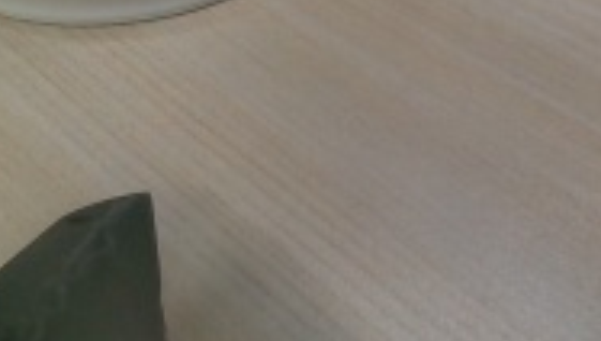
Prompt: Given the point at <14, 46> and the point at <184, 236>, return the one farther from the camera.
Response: The point at <14, 46>

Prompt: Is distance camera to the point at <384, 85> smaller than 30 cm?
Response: Yes

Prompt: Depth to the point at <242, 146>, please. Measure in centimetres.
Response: About 12 cm

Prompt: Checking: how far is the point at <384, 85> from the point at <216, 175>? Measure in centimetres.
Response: About 3 cm

